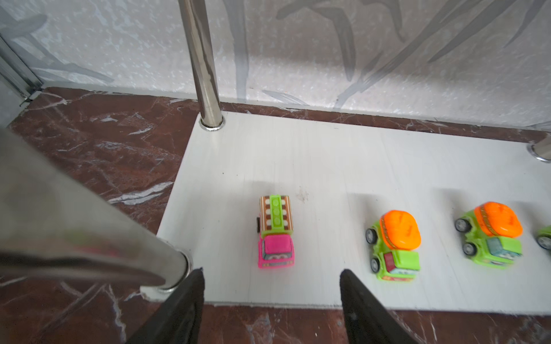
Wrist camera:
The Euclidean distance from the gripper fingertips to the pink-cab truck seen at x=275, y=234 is five centimetres.
